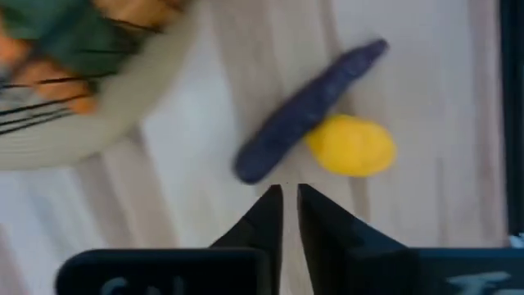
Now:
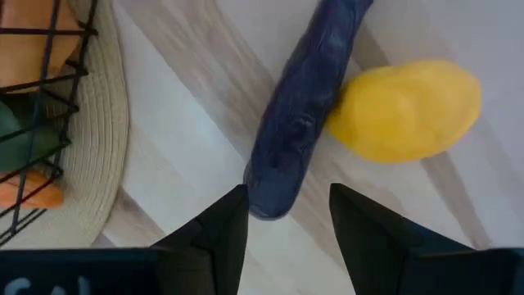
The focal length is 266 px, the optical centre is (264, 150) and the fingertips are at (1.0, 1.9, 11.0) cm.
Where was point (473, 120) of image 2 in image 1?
[387, 164]
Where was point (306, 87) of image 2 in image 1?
[306, 109]
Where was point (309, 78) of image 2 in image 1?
[309, 104]
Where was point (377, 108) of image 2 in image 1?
[339, 137]
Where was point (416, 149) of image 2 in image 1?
[350, 168]
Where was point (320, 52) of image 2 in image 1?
[320, 93]
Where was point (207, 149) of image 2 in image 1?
[218, 122]
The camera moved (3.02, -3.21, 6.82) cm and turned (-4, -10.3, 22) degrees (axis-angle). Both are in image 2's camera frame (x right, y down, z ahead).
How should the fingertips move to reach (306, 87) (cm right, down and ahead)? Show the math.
In image 1: (306, 109)
Lens distortion: small
Without the rotation = (306, 109) rotated by (4, 10.3, -22) degrees = (333, 65)
Shift in x = 333 - 306 = 27 px
Pixels from centre = 333 - 264 = 69 px
Depth = (focal length × move right - pixels from centre × move ahead) / shift = (266 × 3.02 - 69 × 6.82) / 27 = (803.32 - 470.58) / 27 = 332.74 / 27 = 12.3 cm
Right of the camera = (x - centre x) × depth / focal length = (306 - 264) × 12.3 / 266 = 1.9 cm
Down from the camera = (y - centre y) × depth / focal length = (87 - 150) × 12.3 / 266 = -2.9 cm
Offset = (right, down, depth) - fingertips = (1.9, -2.9, 12.3) - (1.0, 1.9, 11.0) = (0.9, -4.8, 1.3) cm
Would the fingertips close on that exact spot? no
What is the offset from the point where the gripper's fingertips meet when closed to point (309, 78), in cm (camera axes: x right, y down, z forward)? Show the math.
In image 1: (309, 104)
Lens distortion: small
Without the rotation = (309, 104) rotated by (4, 10.3, -22) degrees = (334, 59)
Shift in x = 334 - 309 = 25 px
Pixels from centre = 334 - 264 = 70 px
Depth = (focal length × move right - pixels from centre × move ahead) / shift = (266 × 3.02 - 70 × 6.82) / 25 = (803.32 - 477.4) / 25 = 325.92 / 25 = 13.0 cm
Right of the camera = (x - centre x) × depth / focal length = (309 - 264) × 13.0 / 266 = 2.2 cm
Down from the camera = (y - centre y) × depth / focal length = (78 - 150) × 13.0 / 266 = -3.5 cm
Offset = (right, down, depth) - fingertips = (2.2, -3.5, 13.0) - (1.0, 1.9, 11.0) = (1.2, -5.4, 2.0) cm
Would the fingertips close on that exact spot? no
